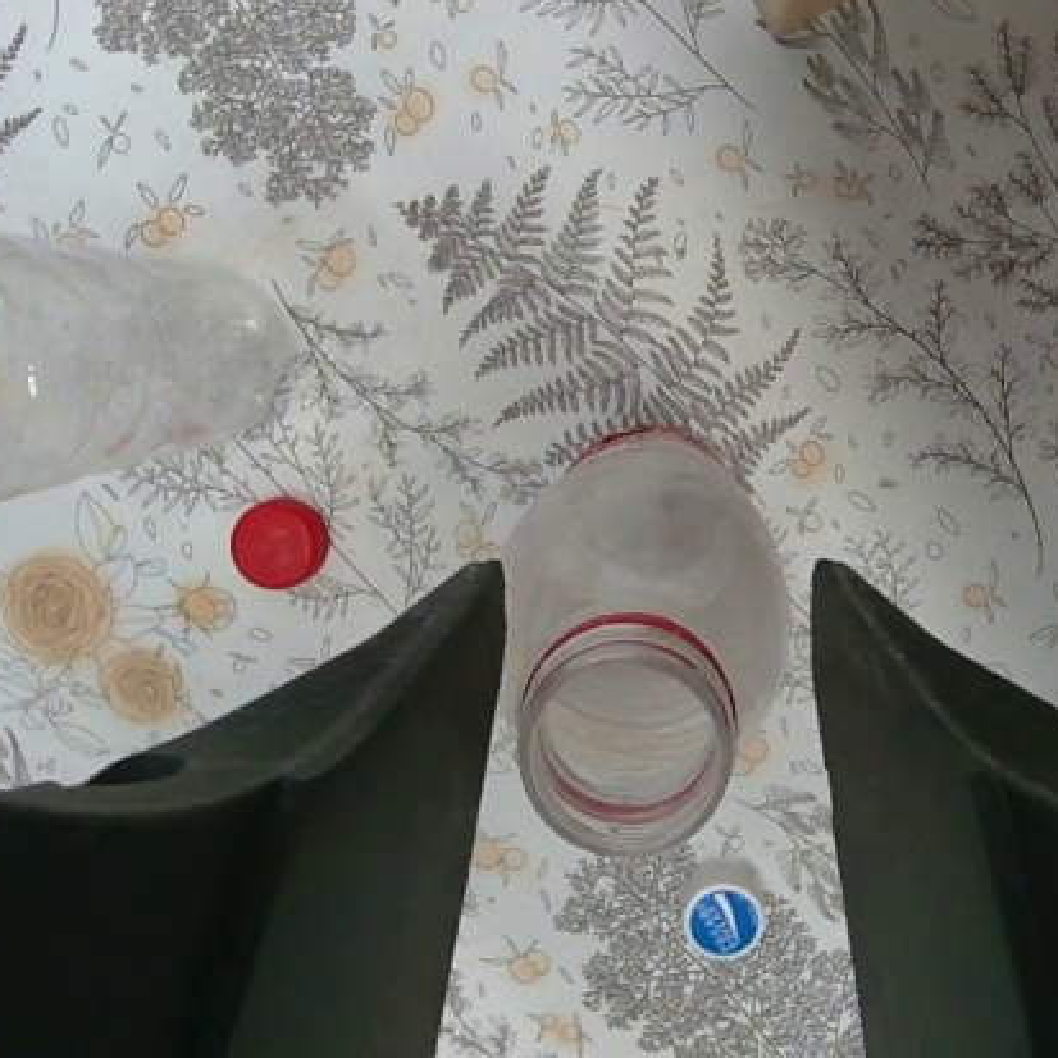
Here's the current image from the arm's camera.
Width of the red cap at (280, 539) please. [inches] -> 1.3 inches.
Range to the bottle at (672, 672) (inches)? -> 5.5 inches.
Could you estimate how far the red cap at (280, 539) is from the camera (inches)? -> 13.8 inches.
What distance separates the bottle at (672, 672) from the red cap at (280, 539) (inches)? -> 9.9 inches.
